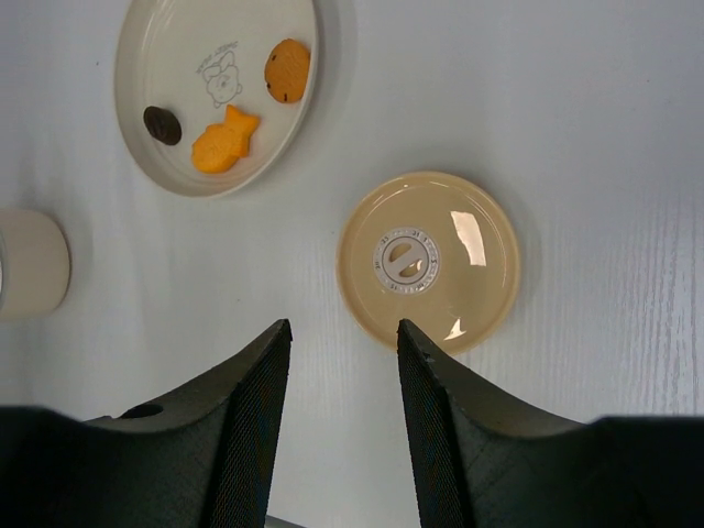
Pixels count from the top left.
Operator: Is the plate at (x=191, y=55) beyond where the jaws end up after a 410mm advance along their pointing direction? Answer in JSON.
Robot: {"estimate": false}
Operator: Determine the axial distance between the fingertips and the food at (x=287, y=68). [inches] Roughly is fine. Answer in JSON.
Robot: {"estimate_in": 9}
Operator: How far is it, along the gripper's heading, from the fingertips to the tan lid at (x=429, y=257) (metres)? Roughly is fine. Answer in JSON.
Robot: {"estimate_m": 0.10}
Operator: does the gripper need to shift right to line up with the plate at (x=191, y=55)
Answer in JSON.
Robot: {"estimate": false}
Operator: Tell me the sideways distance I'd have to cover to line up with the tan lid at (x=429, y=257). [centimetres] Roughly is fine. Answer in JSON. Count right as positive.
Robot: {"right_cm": 5}
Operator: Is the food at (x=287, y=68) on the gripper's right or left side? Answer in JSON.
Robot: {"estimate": "left"}
